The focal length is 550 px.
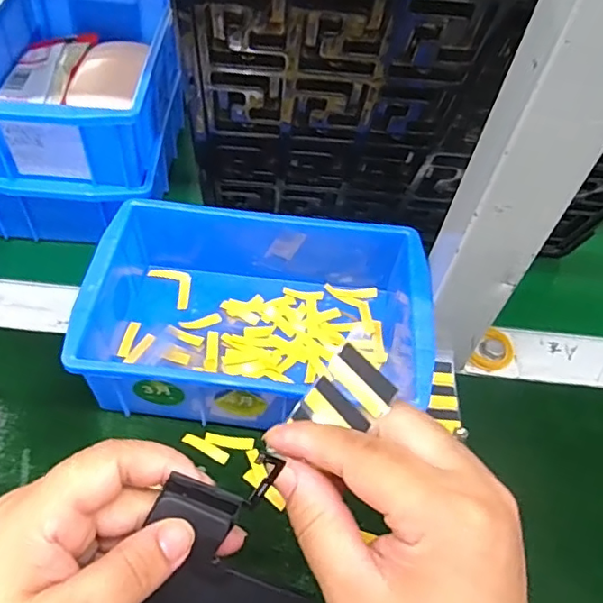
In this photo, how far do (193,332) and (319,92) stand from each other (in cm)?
16.9

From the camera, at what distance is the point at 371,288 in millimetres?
401

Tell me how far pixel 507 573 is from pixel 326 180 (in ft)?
0.906

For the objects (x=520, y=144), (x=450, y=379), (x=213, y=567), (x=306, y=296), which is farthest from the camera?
(x=306, y=296)

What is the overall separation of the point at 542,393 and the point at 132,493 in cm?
28.1

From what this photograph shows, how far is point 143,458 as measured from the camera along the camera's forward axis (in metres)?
0.200

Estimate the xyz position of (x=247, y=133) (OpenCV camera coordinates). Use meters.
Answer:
(-0.034, -0.102, 0.340)

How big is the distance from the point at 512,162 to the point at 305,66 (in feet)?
0.374

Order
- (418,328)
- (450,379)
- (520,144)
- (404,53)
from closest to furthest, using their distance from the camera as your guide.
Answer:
(520,144), (404,53), (418,328), (450,379)

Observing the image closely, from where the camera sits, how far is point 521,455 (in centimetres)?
35.0

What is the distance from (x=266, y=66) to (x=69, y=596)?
254 millimetres

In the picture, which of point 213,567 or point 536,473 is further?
point 536,473

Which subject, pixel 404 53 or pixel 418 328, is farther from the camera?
pixel 418 328

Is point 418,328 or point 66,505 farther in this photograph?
point 418,328

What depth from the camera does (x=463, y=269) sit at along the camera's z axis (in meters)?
0.306

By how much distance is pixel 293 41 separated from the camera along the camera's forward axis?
27.6 cm

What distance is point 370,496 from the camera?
180mm

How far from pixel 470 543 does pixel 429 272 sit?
0.201 metres

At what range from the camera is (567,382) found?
1.262ft

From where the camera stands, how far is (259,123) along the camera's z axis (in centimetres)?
33.1

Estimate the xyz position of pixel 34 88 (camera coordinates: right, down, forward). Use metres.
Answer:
(-0.196, -0.155, 0.399)

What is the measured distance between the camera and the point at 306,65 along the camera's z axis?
28.7 cm

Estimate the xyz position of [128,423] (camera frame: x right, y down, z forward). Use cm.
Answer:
(-10.7, 7.5, 33.2)
